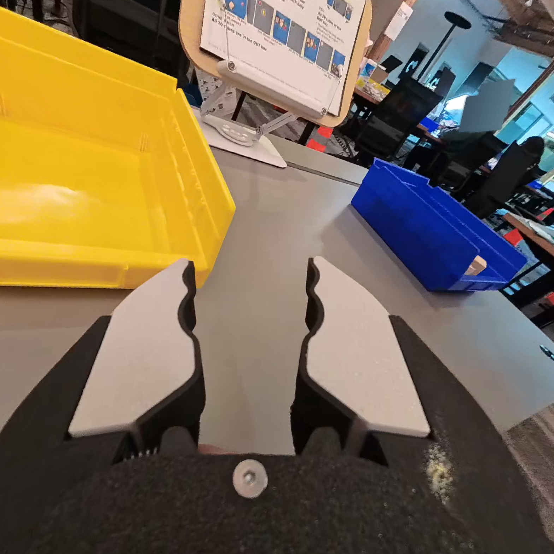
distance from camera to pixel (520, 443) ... 58.8 inches.
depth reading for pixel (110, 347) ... 3.0 inches.
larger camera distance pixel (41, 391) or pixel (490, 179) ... Pixel (490, 179).
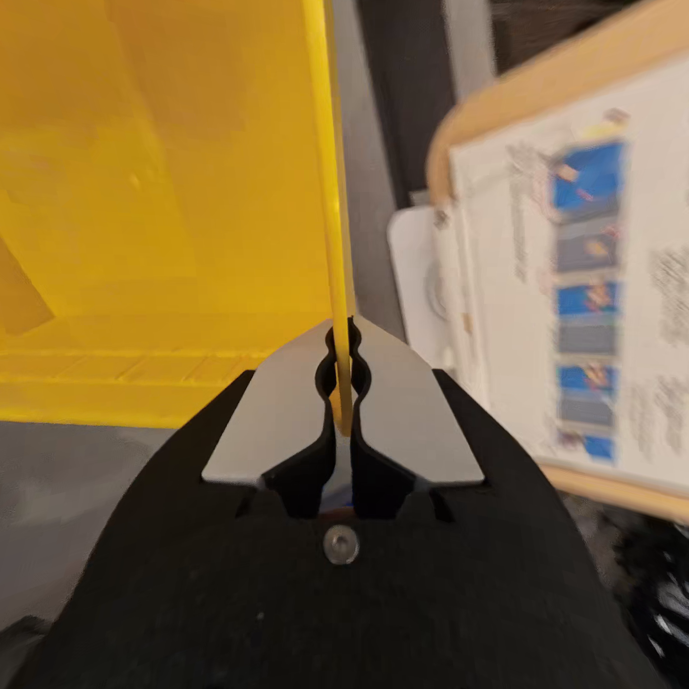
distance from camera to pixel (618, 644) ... 1.7 inches.
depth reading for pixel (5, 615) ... 11.6 inches.
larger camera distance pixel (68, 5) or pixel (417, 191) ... Pixel (417, 191).
